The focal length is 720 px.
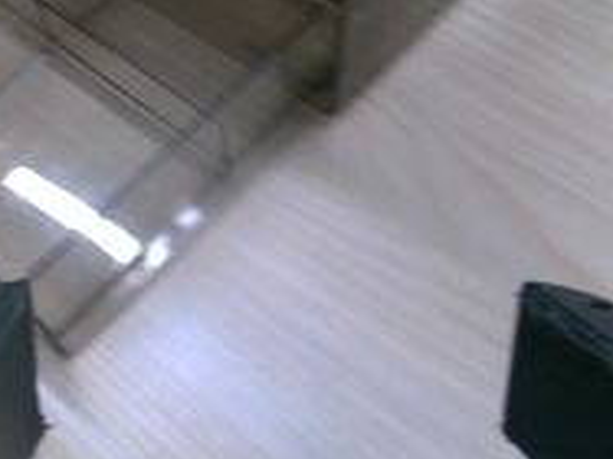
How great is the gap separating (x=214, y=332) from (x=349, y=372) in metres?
0.03

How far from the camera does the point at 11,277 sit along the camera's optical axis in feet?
0.58

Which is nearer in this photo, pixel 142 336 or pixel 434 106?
pixel 142 336

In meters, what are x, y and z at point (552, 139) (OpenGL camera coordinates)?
(0.064, 0.023, -0.202)

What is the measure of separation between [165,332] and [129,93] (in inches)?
3.02

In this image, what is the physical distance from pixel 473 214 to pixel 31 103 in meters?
0.13

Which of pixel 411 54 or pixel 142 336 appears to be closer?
pixel 142 336

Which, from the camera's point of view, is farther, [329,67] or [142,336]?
[329,67]

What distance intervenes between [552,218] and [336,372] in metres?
0.07

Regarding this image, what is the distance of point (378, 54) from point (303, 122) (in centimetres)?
2.7

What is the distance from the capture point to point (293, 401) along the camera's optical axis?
0.534 feet

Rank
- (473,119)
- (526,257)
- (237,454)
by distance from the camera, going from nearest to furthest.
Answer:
(237,454)
(526,257)
(473,119)

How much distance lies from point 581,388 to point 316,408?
0.09 metres

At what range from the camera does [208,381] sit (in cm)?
16.4

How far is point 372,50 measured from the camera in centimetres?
19.8

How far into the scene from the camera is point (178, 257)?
0.593 feet

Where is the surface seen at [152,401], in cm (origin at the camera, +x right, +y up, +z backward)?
(-3.6, -4.0, -16.1)

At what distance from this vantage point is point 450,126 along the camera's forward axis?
20.4 centimetres

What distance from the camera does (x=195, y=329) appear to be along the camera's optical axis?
0.560ft

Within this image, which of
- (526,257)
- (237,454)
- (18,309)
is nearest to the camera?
(18,309)

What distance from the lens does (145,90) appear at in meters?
0.21

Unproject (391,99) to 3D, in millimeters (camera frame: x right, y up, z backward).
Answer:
(23, 36, -208)

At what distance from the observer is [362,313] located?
0.17m
